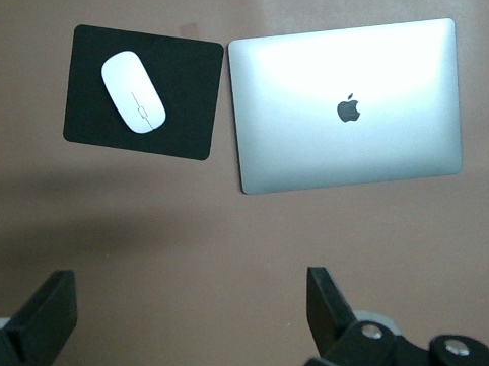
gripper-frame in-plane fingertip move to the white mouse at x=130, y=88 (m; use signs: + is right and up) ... (-0.11, 0.08)
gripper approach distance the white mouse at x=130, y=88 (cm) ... 36
